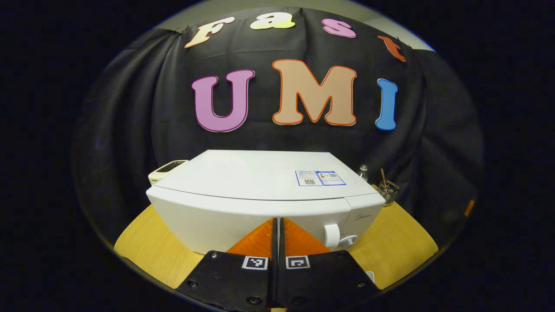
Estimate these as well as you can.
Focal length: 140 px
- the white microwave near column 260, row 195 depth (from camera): 17.5 cm
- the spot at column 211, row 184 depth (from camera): 18.9 cm
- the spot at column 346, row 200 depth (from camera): 16.4 cm
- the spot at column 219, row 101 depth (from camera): 48.6 cm
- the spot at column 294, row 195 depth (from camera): 17.8 cm
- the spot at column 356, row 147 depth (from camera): 52.0 cm
